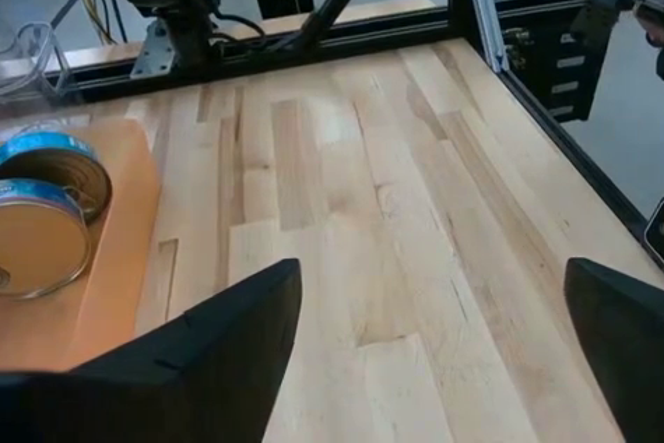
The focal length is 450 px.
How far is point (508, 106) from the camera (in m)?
0.50
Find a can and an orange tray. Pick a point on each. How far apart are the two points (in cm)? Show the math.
Can: pixel (17, 241), depth ≈ 32.4 cm
Orange tray: pixel (51, 331), depth ≈ 32.7 cm
Difference in the image plane ≈ 7.0 cm
Depth difference = 32.7 - 32.4 = 0.3 cm
Straight-line distance = √(difference in the image plane² + depth difference²) = √(7.0² + 0.3²) = 7.0 cm
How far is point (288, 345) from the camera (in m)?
0.10
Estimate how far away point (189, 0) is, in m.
0.52
